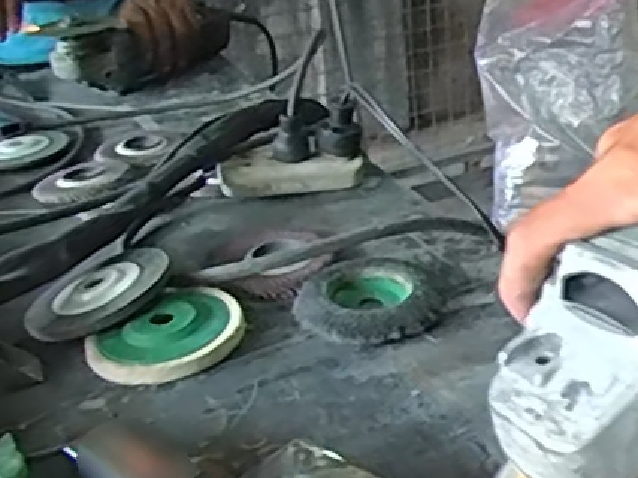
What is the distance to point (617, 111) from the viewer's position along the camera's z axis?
221.0 cm

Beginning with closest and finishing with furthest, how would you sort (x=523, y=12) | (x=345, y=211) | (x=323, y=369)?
(x=323, y=369), (x=345, y=211), (x=523, y=12)

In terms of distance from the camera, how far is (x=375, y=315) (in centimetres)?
51.7

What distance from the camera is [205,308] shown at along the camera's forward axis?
21.38 inches

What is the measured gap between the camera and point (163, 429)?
0.462 metres

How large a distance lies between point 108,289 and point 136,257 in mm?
42

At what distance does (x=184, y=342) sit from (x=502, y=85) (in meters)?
1.865

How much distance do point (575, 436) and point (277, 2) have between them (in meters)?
2.371

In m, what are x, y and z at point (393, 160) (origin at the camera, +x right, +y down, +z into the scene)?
(0.202, -0.212, 2.338)

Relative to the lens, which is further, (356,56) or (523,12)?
(356,56)

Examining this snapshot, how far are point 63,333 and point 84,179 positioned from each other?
27.6 centimetres

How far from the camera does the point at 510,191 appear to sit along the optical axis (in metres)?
2.305

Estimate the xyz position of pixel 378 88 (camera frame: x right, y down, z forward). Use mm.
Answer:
(203, -510, 2943)

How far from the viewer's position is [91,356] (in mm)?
518

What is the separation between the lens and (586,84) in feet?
7.187

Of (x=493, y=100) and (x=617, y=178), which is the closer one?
(x=617, y=178)

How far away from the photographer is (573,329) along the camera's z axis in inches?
11.68

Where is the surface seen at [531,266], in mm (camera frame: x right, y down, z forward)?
(77, 10, 313)

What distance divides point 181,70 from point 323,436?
2.440 feet

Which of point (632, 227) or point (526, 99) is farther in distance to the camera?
point (526, 99)

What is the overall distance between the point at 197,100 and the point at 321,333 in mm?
522

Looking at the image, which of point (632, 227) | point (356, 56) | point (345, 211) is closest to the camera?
point (632, 227)

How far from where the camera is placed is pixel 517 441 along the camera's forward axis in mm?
291
